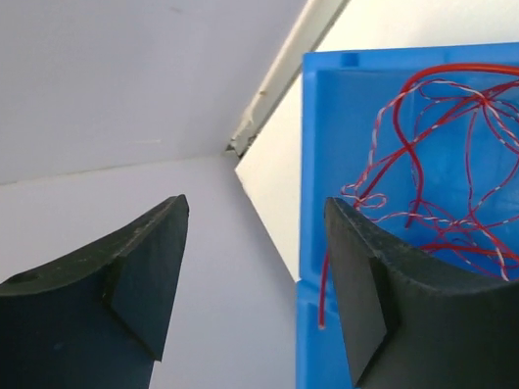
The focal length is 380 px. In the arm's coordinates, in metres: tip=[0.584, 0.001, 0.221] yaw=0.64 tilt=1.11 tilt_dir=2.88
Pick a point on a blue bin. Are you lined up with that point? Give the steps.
Blue bin: pixel (313, 175)
Where the gripper would land if lowered straight down: (474, 162)
Gap right in the picture ≈ -0.051 m
Gap up in the picture ≈ -0.005 m
Picture right, in the arm's axes = (cos(yaw), sin(yaw)) = (cos(0.64), sin(0.64)) = (0.802, 0.597)
Picture up, in the arm's axes = (-sin(yaw), cos(yaw)) = (-0.597, 0.802)
Move = gap right × picture right + gap up × picture up = -0.051 × (0.802, 0.597) + (-0.005) × (-0.597, 0.802) = (-0.038, -0.034) m
Goal = tip + move = (0.584, 0.001) + (-0.038, -0.034) = (0.546, -0.033) m
Distance to move = √((-0.038)² + (-0.034)²) = 0.051 m
Lined up (within 0.02 m)? 0.051 ≥ 0.02, so no
